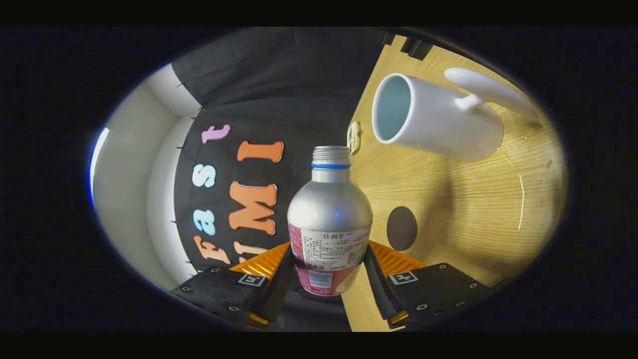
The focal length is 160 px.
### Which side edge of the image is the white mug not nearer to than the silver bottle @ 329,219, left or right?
left

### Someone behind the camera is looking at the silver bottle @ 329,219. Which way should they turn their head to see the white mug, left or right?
right

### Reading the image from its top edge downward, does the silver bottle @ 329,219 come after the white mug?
yes

